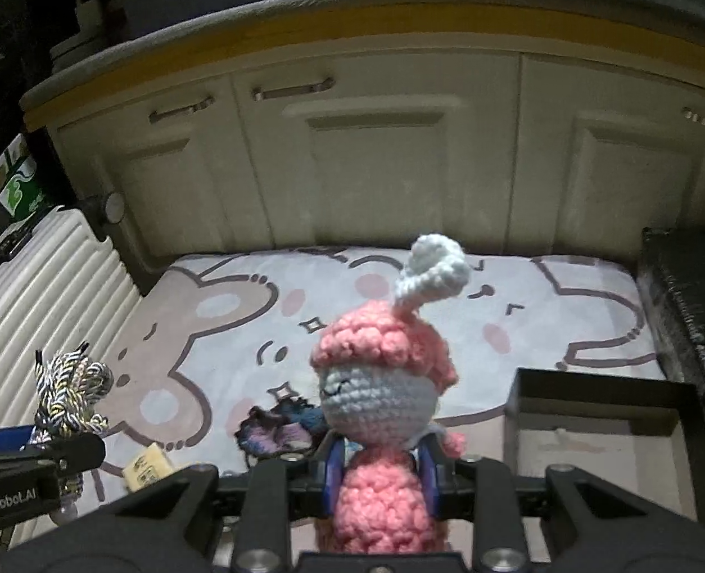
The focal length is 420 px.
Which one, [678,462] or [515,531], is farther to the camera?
[678,462]

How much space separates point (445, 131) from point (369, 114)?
94 millimetres

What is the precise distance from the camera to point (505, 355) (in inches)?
17.45

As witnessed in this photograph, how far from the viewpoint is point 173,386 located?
1.579 ft

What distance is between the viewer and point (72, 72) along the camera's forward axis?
1.431 ft

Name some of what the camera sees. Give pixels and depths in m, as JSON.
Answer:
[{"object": "cartoon-print mat", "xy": [241, 307], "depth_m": 0.567}, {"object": "open black box", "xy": [601, 442], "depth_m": 0.340}]

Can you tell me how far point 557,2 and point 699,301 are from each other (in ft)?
1.180

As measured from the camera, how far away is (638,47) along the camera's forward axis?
334mm

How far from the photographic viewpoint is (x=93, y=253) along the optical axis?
0.501 metres

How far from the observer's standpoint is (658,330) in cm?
39.3

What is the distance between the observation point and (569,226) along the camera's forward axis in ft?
1.751

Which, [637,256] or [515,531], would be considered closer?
[515,531]

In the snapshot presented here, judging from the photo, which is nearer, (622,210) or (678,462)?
(678,462)

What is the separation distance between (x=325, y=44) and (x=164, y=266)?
0.468 m

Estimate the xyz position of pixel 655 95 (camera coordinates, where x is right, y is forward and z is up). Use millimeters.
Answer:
(361, 380, 252)

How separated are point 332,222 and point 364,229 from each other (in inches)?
1.81

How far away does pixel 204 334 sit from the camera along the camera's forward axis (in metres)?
0.541

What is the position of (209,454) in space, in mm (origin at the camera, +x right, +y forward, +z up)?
(-154, 399, -171)
